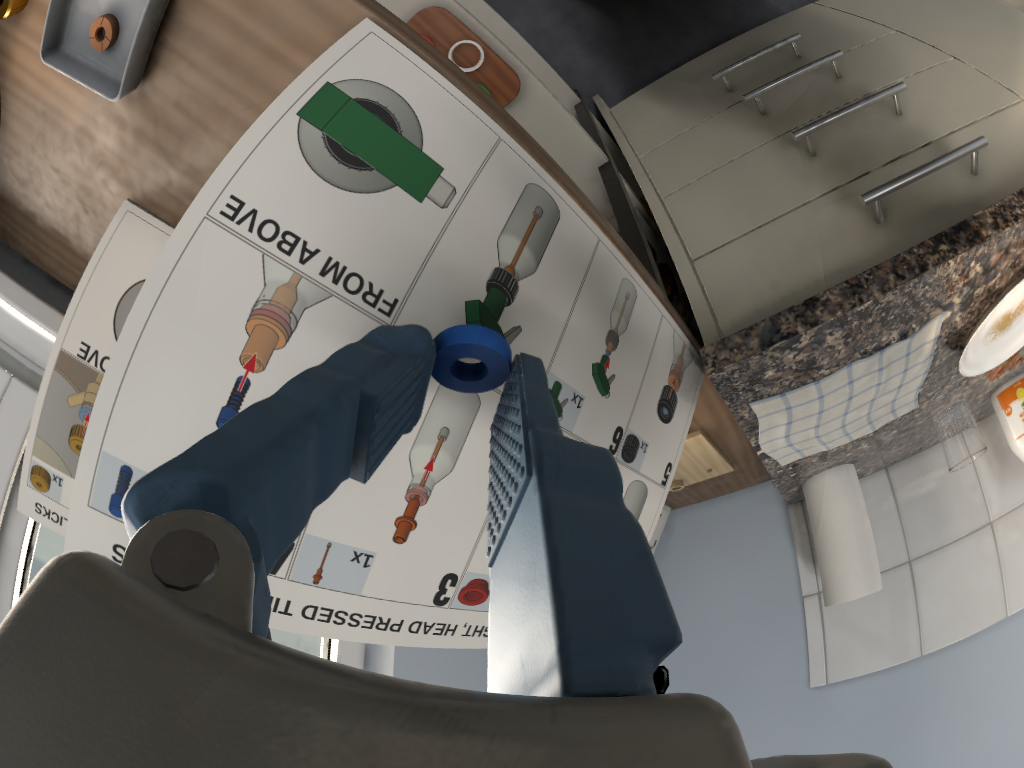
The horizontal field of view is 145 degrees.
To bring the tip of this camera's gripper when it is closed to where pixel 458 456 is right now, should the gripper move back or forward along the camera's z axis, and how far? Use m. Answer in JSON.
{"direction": "forward", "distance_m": 0.068}

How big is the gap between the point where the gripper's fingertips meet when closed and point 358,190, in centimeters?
11.5

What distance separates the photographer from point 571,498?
0.071 m

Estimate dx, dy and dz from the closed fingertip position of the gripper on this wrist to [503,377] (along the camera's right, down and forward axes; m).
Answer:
(0.001, -0.005, -0.008)

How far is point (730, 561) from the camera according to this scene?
732 mm

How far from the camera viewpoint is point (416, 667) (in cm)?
49.7

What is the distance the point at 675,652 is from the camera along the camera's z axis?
27.92 inches

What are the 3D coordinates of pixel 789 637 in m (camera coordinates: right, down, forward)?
(0.552, 0.504, 0.562)

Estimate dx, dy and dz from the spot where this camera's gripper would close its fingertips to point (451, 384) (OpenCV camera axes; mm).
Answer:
(-17, -2, -4)

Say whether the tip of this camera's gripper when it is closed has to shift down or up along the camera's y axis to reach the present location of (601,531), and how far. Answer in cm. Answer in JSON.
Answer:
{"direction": "down", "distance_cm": 2.2}

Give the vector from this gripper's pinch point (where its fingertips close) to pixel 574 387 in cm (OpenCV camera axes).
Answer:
(4.5, 0.0, 12.0)

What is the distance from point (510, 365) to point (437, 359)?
24 mm

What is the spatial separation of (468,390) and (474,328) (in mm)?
26

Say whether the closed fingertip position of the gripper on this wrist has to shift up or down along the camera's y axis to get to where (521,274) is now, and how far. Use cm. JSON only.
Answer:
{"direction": "up", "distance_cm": 6.6}

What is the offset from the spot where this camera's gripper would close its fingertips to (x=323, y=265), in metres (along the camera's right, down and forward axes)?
(-0.078, -0.054, 0.014)

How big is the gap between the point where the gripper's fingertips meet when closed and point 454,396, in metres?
0.068

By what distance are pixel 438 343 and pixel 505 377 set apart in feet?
0.085

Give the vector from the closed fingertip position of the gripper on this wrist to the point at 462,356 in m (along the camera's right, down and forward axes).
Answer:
(-0.012, -0.011, -0.017)

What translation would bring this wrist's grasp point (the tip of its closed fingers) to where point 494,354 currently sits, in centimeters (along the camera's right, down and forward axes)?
(-0.1, -1.2, -1.7)

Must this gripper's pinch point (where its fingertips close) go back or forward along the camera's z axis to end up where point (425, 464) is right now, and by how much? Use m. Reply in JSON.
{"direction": "forward", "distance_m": 0.056}
